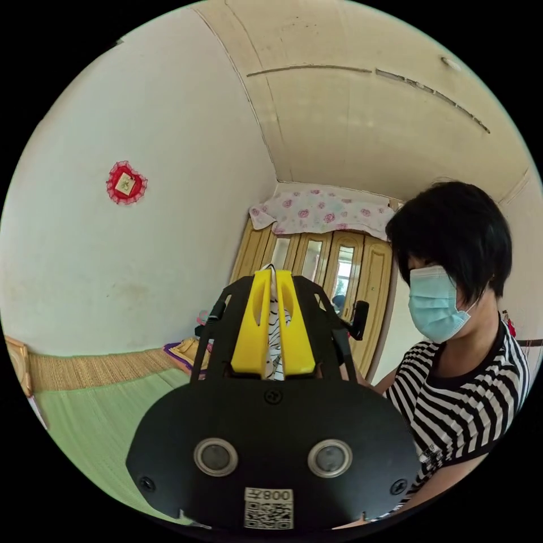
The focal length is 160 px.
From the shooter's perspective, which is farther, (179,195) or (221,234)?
(221,234)

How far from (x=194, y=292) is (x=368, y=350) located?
2.291 m

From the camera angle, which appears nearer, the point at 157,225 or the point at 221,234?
the point at 157,225

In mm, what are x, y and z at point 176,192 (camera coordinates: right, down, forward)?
(-869, -754, 1130)

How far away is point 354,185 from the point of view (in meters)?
2.609

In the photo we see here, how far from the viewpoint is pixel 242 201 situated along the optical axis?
2.164m

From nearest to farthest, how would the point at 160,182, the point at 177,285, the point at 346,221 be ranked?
the point at 160,182, the point at 177,285, the point at 346,221

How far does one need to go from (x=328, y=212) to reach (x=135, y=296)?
2449 millimetres

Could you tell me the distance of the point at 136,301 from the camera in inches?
38.92

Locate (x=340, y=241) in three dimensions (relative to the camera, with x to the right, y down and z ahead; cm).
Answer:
(93.0, -51.0, 210.0)

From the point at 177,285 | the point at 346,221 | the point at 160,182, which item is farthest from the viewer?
the point at 346,221

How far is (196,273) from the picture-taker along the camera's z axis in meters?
1.653

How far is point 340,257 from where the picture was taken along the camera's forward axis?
2.073 metres

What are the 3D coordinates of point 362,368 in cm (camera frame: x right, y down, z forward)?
(117.0, 119.6, 172.9)

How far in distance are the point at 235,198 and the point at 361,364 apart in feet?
9.170

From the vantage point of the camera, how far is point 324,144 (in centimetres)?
190.8

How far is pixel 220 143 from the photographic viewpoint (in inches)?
53.28

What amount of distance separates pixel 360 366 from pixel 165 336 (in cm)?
234.7

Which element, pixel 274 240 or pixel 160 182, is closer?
pixel 160 182

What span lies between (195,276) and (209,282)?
0.273m

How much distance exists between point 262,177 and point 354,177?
1.708 meters

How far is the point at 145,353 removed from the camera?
103.0 cm

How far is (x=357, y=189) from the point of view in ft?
8.863
